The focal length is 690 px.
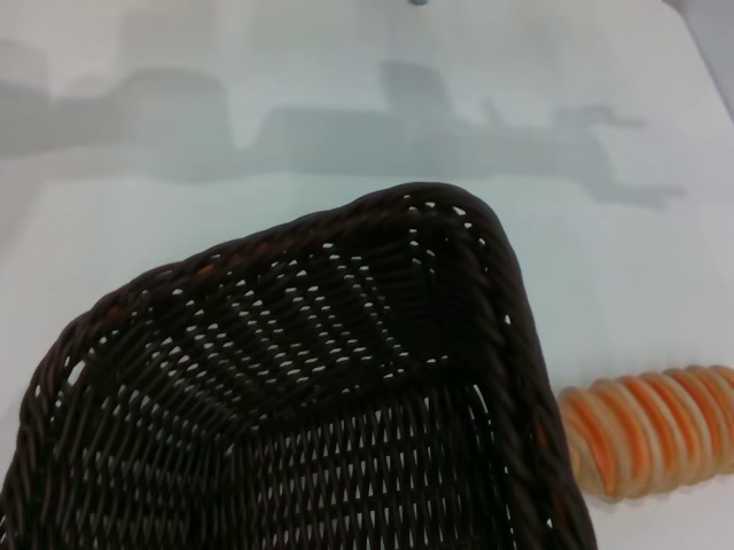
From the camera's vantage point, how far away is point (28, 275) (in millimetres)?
417

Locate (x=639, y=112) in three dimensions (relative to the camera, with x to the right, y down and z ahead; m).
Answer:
(0.226, -0.140, 0.600)

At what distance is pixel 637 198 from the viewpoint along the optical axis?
21.19 inches

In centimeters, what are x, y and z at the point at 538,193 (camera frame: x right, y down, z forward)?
(12.0, -6.1, 51.0)

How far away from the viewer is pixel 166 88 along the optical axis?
0.52m

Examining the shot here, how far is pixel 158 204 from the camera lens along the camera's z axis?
1.514 ft

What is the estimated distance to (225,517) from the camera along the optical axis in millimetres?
372

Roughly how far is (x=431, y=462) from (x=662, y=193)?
312 mm

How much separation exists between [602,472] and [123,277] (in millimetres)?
301

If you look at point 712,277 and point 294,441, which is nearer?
point 294,441

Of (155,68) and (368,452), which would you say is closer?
(368,452)

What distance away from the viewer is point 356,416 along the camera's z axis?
393mm

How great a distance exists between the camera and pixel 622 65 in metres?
0.63

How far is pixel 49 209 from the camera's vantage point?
0.44 metres

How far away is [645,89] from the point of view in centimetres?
62.2

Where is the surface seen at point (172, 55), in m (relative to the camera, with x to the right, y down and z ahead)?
(-0.154, -0.169, 0.534)

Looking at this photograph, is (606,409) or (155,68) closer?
(606,409)

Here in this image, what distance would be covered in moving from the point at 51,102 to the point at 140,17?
11.0 cm

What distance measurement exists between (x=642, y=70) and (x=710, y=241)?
7.45 inches

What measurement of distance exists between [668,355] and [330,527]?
0.834ft

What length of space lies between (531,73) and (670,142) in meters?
0.13
